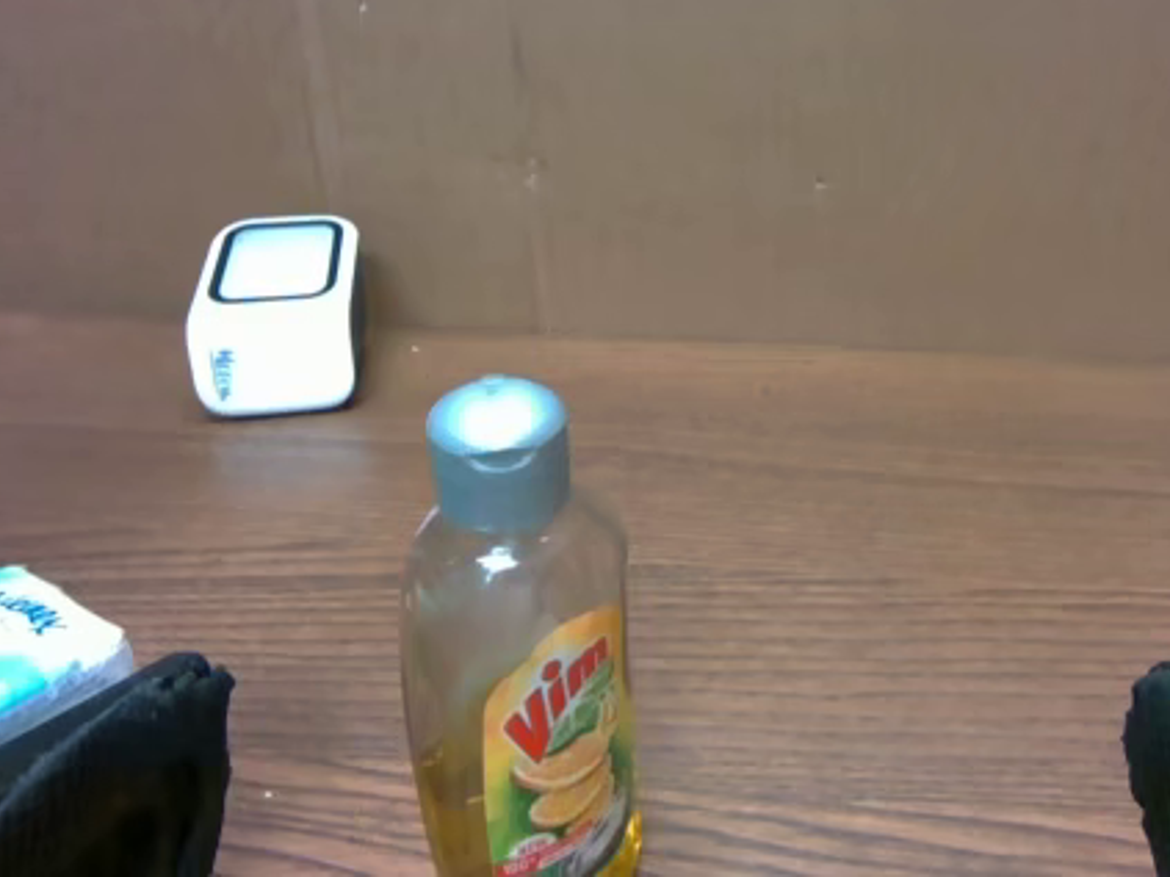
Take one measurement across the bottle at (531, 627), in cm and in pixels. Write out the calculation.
True size ≈ 5.3 cm
Opposite edges: (402, 634), (623, 623)
Size in the image = √((623 − 402)² + (634 − 623)²) = 221 px
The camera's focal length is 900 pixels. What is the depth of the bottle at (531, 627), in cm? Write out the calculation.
Depth = focal length × true size ÷ size in the image = 900 × 5.3 ÷ 221 = 21.6 cm
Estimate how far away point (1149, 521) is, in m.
0.444
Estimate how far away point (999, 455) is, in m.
0.498
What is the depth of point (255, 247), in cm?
55.7
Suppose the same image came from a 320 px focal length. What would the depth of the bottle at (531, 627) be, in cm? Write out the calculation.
Depth = focal length × true size ÷ size in the image = 320 × 5.3 ÷ 221 = 7.7 cm
